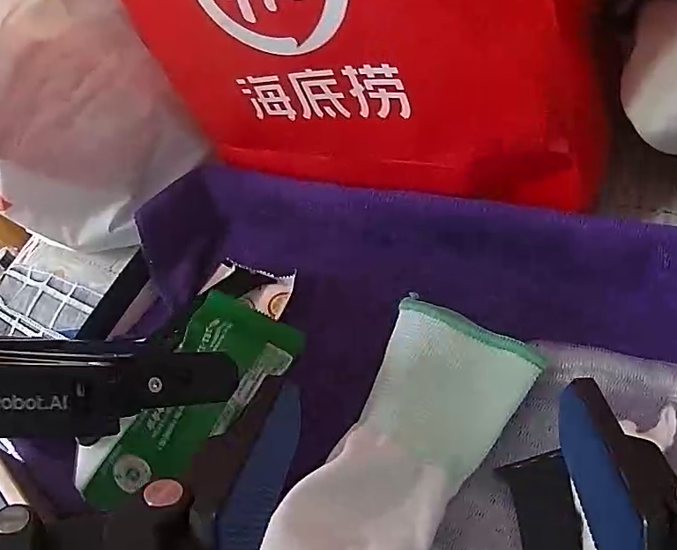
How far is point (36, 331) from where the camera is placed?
1.215ft

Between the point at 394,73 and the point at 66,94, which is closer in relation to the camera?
the point at 394,73

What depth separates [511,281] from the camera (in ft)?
0.749

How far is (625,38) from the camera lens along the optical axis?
200 millimetres

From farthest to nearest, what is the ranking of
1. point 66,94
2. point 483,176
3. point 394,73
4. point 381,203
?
1. point 66,94
2. point 381,203
3. point 483,176
4. point 394,73

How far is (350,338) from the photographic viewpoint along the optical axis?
0.829ft

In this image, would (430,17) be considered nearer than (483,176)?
Yes

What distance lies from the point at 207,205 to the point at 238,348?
11.9 cm

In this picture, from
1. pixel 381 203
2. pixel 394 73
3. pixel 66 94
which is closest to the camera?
pixel 394 73

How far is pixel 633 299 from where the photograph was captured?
192 millimetres

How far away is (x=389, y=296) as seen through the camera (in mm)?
258

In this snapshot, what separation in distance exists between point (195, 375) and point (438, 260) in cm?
12.5

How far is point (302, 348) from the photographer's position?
10.23 inches

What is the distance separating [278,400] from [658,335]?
15.3 cm

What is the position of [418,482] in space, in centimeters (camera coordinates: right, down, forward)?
(2.5, 7.0, 17.1)

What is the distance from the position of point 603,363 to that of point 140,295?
256mm

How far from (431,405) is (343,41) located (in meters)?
0.145

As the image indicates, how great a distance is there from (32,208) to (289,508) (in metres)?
0.282

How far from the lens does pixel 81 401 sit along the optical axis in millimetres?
131

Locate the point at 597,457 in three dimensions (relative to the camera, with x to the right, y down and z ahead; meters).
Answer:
(0.045, 0.033, 0.085)

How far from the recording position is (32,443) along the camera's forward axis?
25.4cm

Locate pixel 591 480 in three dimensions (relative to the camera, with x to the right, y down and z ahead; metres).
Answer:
(0.044, 0.038, 0.086)

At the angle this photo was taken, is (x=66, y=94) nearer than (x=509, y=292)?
No
